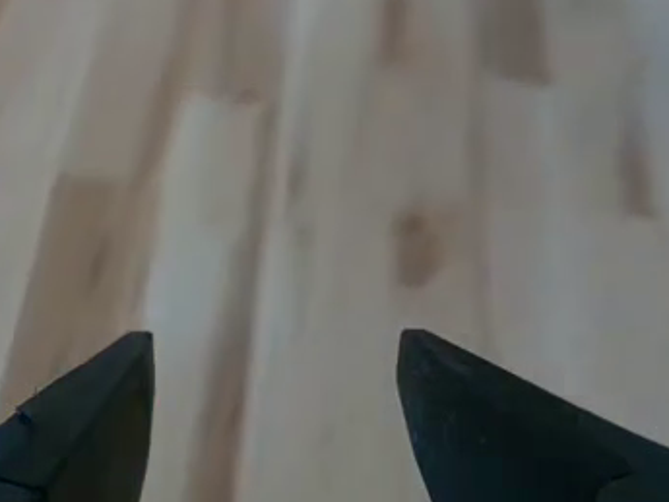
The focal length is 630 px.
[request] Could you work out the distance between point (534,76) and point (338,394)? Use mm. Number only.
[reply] 191
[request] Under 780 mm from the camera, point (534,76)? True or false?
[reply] true
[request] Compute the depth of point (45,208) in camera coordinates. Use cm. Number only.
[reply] 23.3
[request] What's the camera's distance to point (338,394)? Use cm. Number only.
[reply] 23.8
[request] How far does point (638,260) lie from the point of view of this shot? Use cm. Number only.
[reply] 30.0
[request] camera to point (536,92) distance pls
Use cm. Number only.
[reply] 32.4
